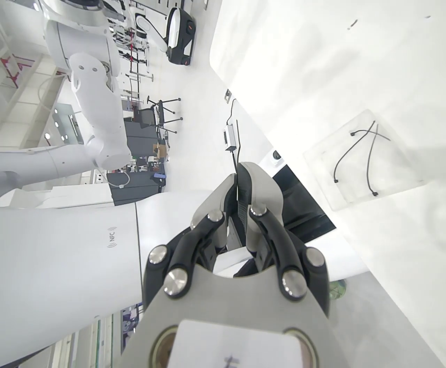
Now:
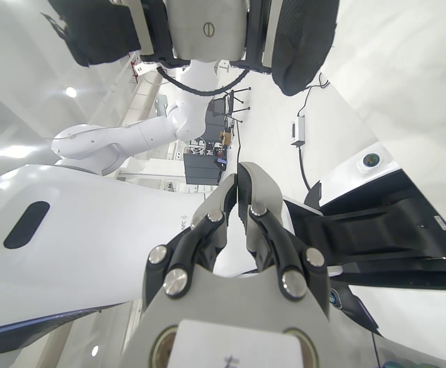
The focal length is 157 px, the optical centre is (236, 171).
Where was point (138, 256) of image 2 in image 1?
[56, 284]
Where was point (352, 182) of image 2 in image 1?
[270, 172]
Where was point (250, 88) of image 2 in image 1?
[180, 99]
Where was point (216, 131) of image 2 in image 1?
[148, 144]
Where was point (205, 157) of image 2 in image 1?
[138, 174]
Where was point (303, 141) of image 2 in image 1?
[234, 146]
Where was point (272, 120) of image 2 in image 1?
[205, 129]
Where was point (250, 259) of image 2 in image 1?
hidden
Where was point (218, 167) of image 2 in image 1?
[156, 183]
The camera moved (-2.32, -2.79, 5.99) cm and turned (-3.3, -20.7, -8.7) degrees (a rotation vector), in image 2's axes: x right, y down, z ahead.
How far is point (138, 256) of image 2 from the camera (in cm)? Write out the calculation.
Match in image 1: (56, 284)
Lens distortion: small
With the camera's turn undone = (56, 284) rotated by (3.3, 20.7, 8.7) degrees = (146, 227)
Disparity in y = 227 − 256 = -29 px
Pixels from centre = 227 − 171 = 56 px
Depth = (focal length × move down − pixels from centre × move ahead) / disparity = (157 × (-2.79) − 56 × 5.99) / (-29) = (-438.03 − 335.44) / (-29) = -773.47 / (-29) = 26.7 cm
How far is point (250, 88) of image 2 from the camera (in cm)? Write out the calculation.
Match in image 1: (180, 99)
Lens distortion: small
With the camera's turn undone = (180, 99) rotated by (3.3, 20.7, 8.7) degrees = (250, 88)
Disparity in x = 250 − 250 = 0 px, too small to triangulate
Depth by eye ≈ 315.5 cm
